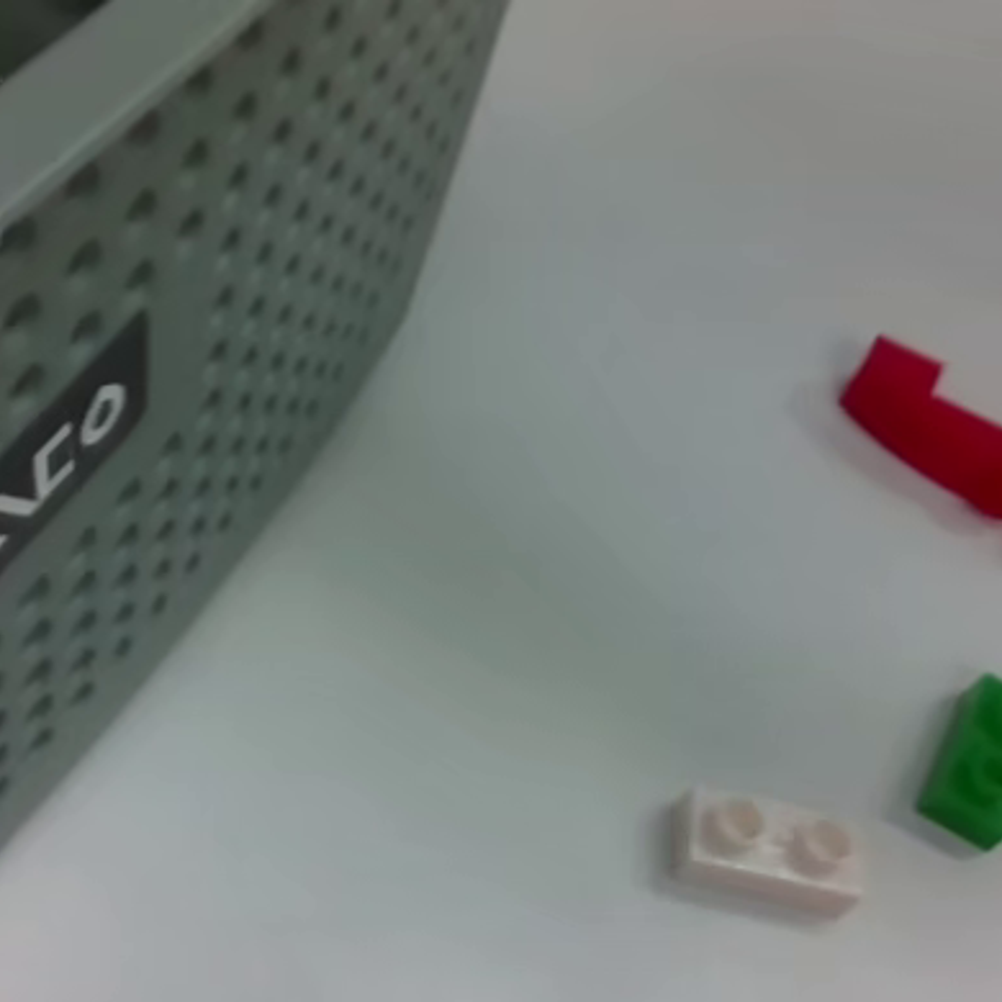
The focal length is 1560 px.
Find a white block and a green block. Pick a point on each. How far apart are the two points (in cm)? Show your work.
White block: at (769, 849), depth ~ 28.2 cm
Green block: at (975, 795), depth ~ 29.4 cm
Gap in the image plane ~ 4.2 cm
Depth gap = 29.4 - 28.2 = 1.2 cm
Distance = sqrt(gap in the image plane**2 + depth gap**2) = sqrt(4.2**2 + 1.2**2) = 4.4 cm
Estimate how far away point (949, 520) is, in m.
0.344
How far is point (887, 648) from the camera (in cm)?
32.2
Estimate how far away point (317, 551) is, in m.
0.313
